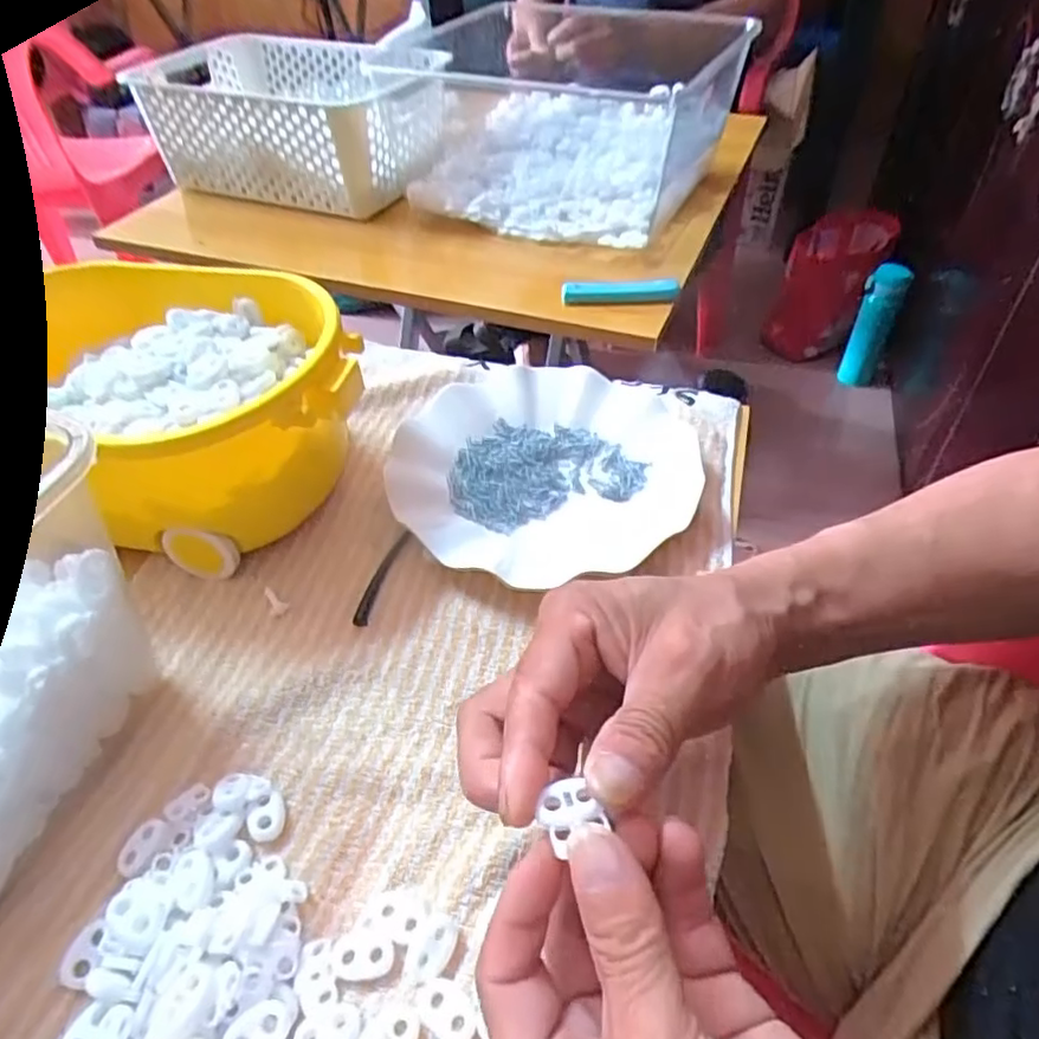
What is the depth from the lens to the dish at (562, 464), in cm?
43.4
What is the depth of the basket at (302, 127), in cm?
77.3
